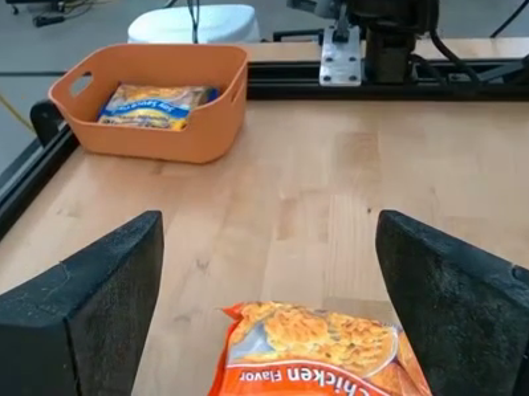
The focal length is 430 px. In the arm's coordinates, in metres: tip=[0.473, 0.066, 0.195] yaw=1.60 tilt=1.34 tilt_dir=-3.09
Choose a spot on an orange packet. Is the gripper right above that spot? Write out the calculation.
Orange packet: at (313, 350)
Where the gripper would land: below the image
Gap right in the image ≈ 0.016 m
Gap up in the image ≈ 0.069 m
Image right, in the arm's axes = (cos(yaw), sin(yaw)) = (cos(1.60), sin(1.60)) = (-0.029, 1.000)
Image up, in the arm's axes = (-sin(yaw), cos(yaw)) = (-1.000, -0.029)
Move = gap right * image right + gap up * image up = 0.016 * (-0.029, 1.000) + 0.069 * (-1.000, -0.029) = (-0.069, 0.014) m
New position = tip + move = (0.473, 0.066) + (-0.069, 0.014) = (0.404, 0.080) m
Length of the move = sqrt((-0.069)^2 + 0.014^2) = 0.070 m
Lined up (within 0.02 m)? 0.070 >= 0.02, so no
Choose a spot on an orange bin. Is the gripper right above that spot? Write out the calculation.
Orange bin: at (151, 103)
Where the gripper would land: below the image
Gap right in the image ≈ -0.125 m
Gap up in the image ≈ 0.375 m
Image right, in the arm's axes = (cos(yaw), sin(yaw)) = (cos(1.60), sin(1.60)) = (-0.029, 1.000)
Image up, in the arm's axes = (-sin(yaw), cos(yaw)) = (-1.000, -0.029)
Move = gap right * image right + gap up * image up = -0.125 * (-0.029, 1.000) + 0.375 * (-1.000, -0.029) = (-0.371, -0.136) m
New position = tip + move = (0.473, 0.066) + (-0.371, -0.136) = (0.102, -0.070) m
Length of the move = sqrt((-0.371)^2 + (-0.136)^2) = 0.395 m
Lined up (within 0.02 m)? 0.395 >= 0.02, so no
